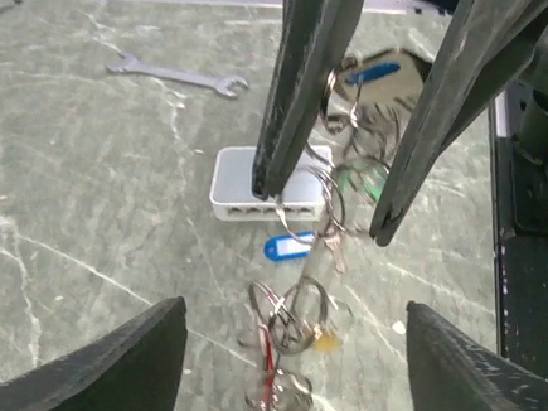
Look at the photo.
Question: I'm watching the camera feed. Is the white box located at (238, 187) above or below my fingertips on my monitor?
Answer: Above.

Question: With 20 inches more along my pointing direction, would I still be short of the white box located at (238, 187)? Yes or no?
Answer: No.

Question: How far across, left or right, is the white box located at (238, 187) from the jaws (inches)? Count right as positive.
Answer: -2.5

